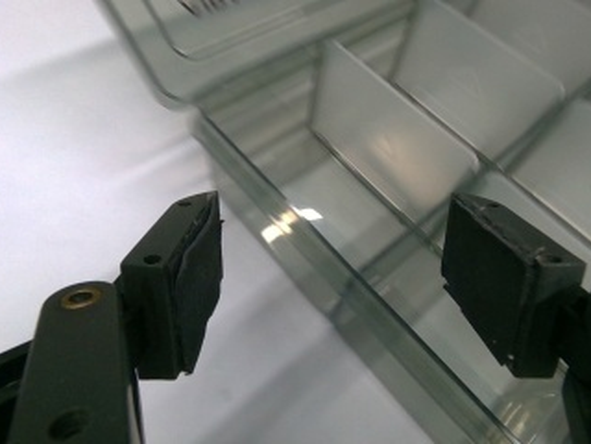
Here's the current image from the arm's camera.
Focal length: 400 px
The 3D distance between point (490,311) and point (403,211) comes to 73 mm.
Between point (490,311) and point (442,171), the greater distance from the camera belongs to point (442,171).
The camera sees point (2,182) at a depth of 140 mm.
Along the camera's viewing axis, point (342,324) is 120 mm out.
